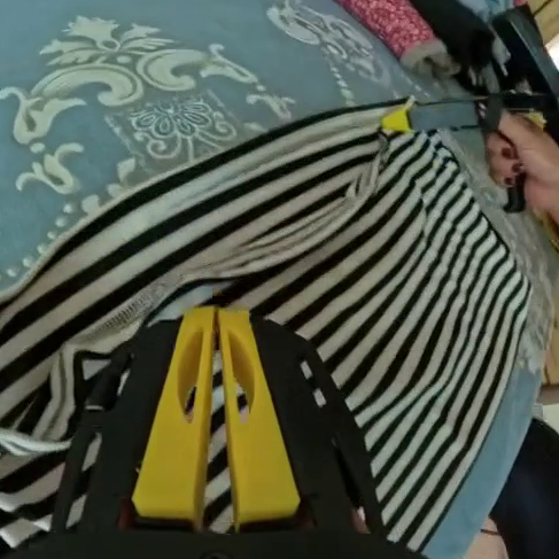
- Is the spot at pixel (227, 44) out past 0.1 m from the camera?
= yes
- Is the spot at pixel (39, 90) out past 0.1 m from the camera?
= yes
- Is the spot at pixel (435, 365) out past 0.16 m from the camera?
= yes
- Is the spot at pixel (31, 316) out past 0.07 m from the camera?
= yes
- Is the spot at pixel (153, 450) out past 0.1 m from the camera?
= no
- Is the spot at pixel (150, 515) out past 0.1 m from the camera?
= no
